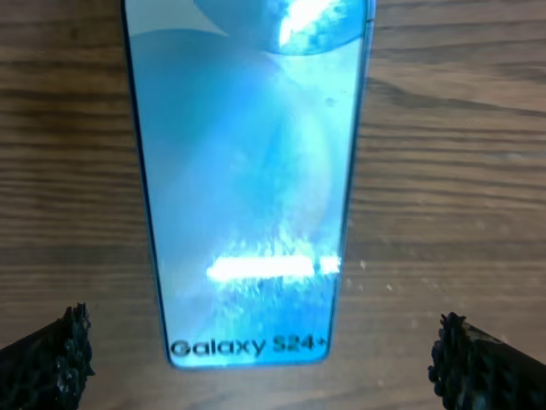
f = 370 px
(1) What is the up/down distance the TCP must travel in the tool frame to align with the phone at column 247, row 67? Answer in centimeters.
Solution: up 6 cm
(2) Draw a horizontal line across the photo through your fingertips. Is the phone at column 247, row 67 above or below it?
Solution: above
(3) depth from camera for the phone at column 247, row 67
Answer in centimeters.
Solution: 11 cm
